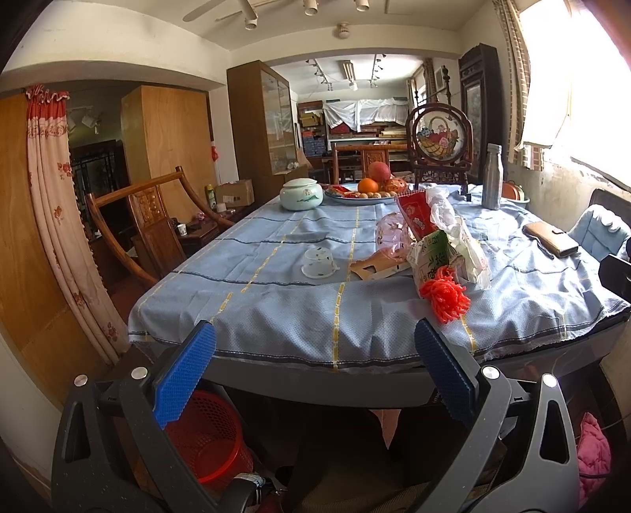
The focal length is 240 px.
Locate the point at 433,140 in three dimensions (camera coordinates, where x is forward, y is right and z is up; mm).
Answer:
(747, 425, 409)

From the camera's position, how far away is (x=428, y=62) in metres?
2.57

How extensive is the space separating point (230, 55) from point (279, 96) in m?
0.90

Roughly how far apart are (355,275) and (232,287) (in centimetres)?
19.6

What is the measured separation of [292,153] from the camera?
3.38 meters

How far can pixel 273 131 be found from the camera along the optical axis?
2.58 m

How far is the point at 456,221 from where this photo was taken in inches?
10.92

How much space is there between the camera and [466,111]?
5.729ft

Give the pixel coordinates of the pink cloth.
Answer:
(594, 450)

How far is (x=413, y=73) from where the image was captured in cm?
341.1

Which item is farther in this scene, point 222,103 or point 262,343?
point 222,103

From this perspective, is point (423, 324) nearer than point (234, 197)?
Yes

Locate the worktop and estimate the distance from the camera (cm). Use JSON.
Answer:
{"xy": [316, 379], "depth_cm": 23.5}

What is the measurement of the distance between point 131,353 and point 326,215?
1637 mm

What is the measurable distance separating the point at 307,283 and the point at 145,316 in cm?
26.3

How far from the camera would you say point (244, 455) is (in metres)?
0.29

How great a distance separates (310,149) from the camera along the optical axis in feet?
17.52

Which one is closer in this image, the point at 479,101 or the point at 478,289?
the point at 478,289

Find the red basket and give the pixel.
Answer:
(209, 442)

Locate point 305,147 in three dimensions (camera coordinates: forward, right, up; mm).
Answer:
(5311, -275, 2450)
